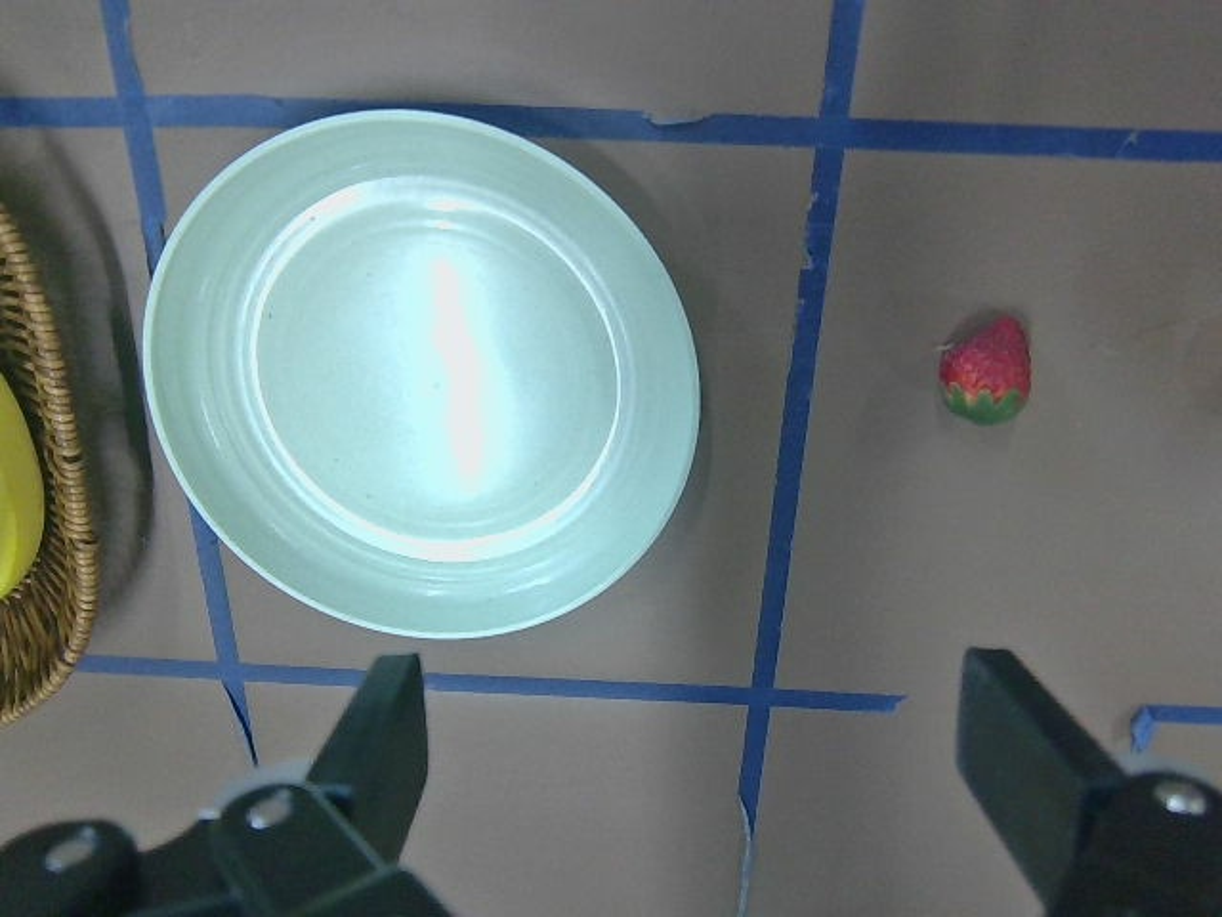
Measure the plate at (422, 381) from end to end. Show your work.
Actual span ≈ 19.5 cm
Edge pixels: (146, 374), (697, 374)
Span in pixels = 697 - 146 = 551 px
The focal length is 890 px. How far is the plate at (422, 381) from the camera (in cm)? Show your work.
Distance = focal length * actual span / span in pixels = 890 * 19.5 / 551 = 31.5 cm
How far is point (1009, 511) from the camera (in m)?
0.355
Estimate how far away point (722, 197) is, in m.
0.309
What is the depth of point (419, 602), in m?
0.359
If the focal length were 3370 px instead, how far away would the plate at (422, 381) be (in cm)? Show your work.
Distance = focal length * actual span / span in pixels = 3370 * 19.5 / 551 = 119.3 cm
